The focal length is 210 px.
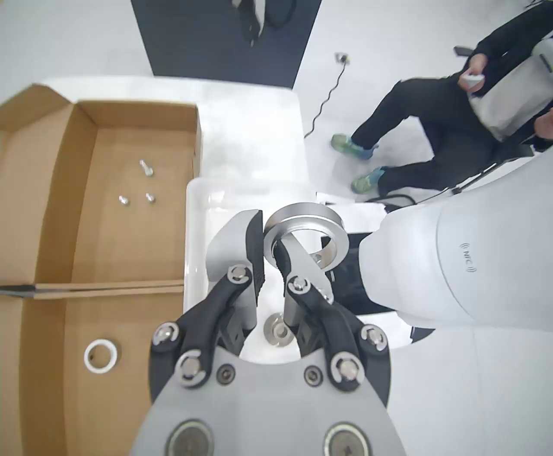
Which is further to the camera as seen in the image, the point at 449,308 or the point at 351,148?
the point at 351,148

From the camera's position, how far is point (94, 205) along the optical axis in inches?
13.96

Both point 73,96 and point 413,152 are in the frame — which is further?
point 413,152

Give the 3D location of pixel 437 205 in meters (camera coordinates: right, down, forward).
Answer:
(0.275, -0.041, 0.326)

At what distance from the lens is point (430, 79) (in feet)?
2.876

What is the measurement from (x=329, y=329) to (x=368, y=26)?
9.199 feet

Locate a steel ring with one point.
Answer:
[302,213]

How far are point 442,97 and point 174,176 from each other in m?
1.157

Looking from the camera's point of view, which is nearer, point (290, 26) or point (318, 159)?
point (290, 26)

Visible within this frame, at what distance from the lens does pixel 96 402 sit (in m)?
0.286

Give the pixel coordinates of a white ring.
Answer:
[100,356]

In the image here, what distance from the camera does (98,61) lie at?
1.234m

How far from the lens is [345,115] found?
4.788ft

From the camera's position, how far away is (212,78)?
3.456ft

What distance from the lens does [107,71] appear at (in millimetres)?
1226

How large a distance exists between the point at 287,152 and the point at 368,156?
1.081 m

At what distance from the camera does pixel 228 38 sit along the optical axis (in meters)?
0.864

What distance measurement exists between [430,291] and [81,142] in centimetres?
62.9

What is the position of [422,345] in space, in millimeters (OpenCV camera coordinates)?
(830, 622, 1063)
